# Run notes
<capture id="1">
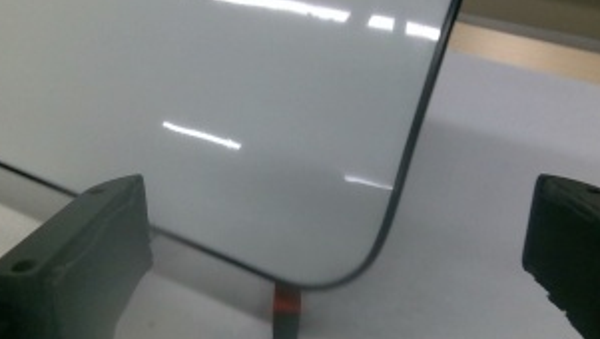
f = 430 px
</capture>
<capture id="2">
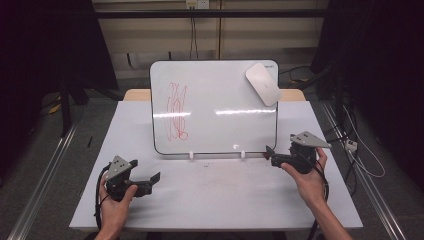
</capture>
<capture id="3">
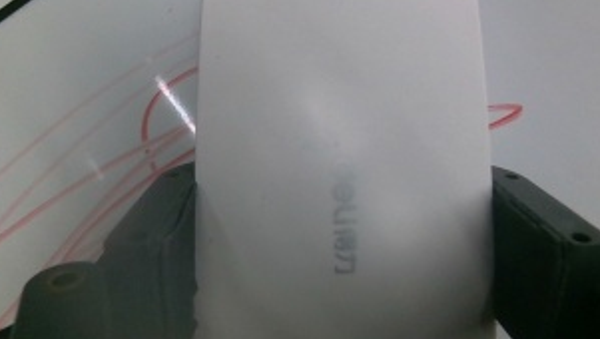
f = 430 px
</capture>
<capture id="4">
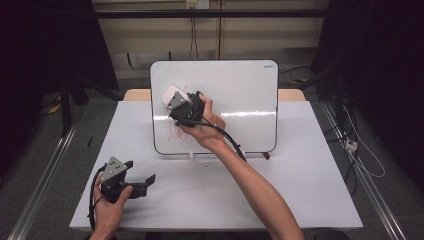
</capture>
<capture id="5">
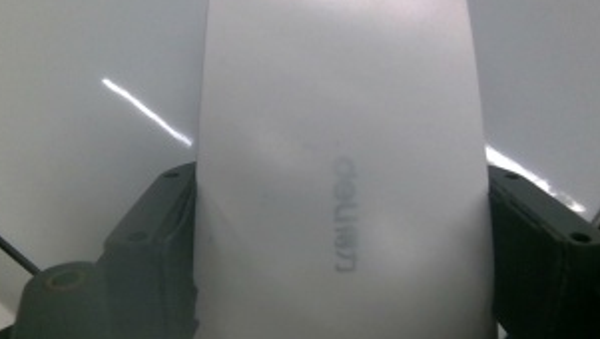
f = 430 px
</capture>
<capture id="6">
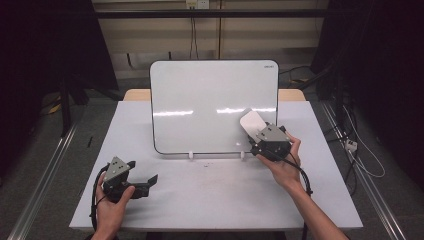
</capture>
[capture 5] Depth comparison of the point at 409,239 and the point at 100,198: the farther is the point at 100,198.
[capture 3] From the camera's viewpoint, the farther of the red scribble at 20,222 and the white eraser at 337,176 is the red scribble.
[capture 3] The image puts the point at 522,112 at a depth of 125 mm.
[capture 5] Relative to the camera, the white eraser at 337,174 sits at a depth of 83 mm.
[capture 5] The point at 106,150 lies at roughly 143 mm from the camera.
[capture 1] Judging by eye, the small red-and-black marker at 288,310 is 170 mm from the camera.
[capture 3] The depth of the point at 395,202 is 84 mm.
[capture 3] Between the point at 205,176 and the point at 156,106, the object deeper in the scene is the point at 156,106.
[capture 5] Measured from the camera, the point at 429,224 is 82 mm away.
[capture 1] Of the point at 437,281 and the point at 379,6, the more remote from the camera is the point at 437,281.
